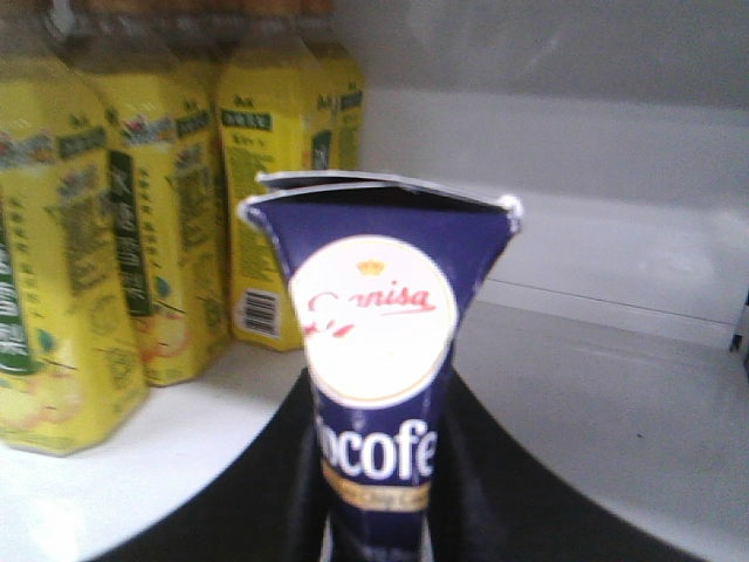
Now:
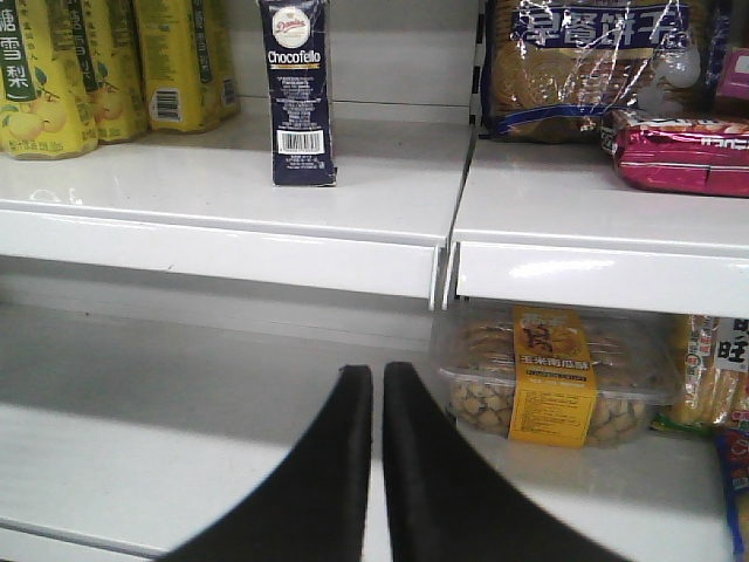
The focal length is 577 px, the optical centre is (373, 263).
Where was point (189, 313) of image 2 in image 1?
hidden
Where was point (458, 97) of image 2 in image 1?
[716, 308]
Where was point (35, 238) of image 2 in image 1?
out of view
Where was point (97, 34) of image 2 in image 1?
[157, 238]
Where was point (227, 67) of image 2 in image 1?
hidden
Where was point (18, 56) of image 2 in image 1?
[12, 311]
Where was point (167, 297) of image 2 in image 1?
hidden
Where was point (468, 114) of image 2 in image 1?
[731, 334]
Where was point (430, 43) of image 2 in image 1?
[681, 226]
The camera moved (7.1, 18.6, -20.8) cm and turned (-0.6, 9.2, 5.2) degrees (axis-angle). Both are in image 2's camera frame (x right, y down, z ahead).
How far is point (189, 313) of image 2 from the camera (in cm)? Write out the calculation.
Match in image 1: hidden, so can't triangulate
Depth by eye ≈ 81.7 cm
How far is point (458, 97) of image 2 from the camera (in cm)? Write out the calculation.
Match in image 1: (716, 308)
Lens distortion: small
Corrected for the turn = (716, 308) rotated by (0.6, -9.2, -5.2) degrees = (603, 274)
Shift in y = 274 − 97 = 177 px
Pixels from centre = 274 − 263 = 11 px
Depth = (focal length × move down − pixels from centre × move ahead) ÷ shift = (577 × 18.6 − 11 × (-20.8)) ÷ 177 = (10732.2 − (-228.8)) ÷ 177 = 10961 ÷ 177 = 61.9 cm
